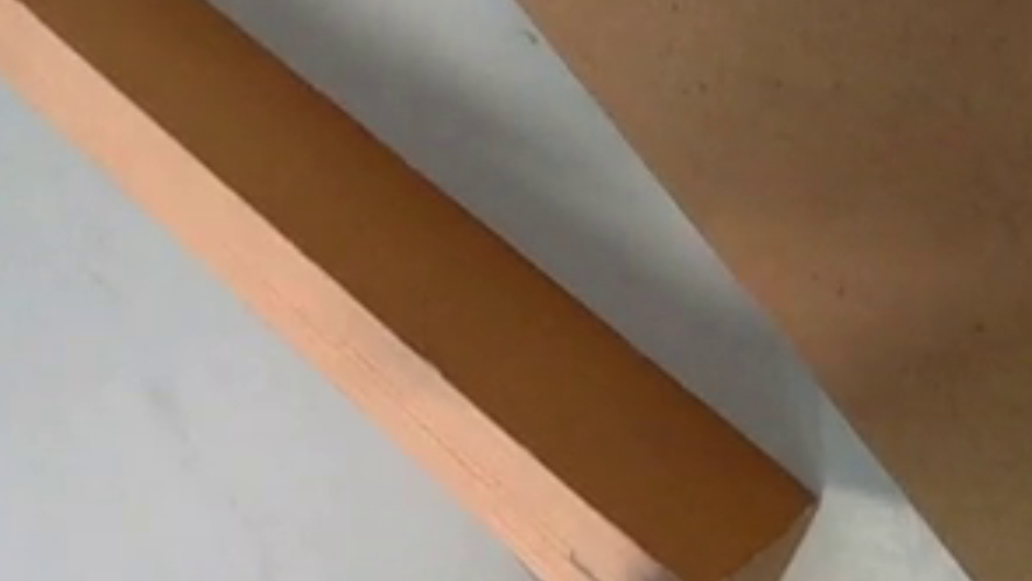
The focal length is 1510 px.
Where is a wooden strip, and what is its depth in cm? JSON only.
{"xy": [631, 498], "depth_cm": 14.8}
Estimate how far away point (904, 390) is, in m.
0.13
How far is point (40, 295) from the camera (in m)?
0.27
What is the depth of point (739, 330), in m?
0.15
